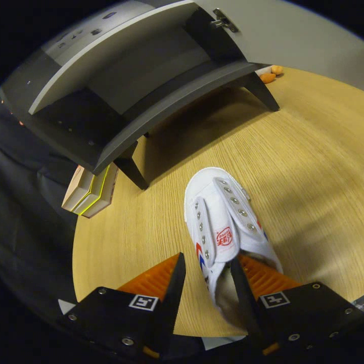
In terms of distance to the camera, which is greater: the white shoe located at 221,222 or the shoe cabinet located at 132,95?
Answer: The shoe cabinet.
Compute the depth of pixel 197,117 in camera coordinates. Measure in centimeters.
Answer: 38.0cm.
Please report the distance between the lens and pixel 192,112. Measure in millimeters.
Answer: 414mm.
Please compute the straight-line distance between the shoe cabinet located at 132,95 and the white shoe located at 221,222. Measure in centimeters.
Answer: 45.8cm.
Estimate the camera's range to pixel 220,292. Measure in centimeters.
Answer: 12.3cm.
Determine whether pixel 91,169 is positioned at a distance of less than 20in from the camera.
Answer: Yes.
